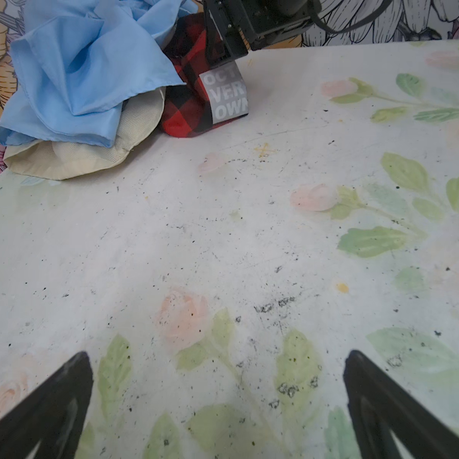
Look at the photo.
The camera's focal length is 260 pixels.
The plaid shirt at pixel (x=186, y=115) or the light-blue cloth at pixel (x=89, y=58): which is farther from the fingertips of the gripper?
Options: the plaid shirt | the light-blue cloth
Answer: the light-blue cloth
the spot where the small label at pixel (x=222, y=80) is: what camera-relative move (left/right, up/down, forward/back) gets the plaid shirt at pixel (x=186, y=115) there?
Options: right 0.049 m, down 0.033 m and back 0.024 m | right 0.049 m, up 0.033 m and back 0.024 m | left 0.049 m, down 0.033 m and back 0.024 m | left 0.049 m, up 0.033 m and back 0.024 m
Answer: right 0.049 m, up 0.033 m and back 0.024 m
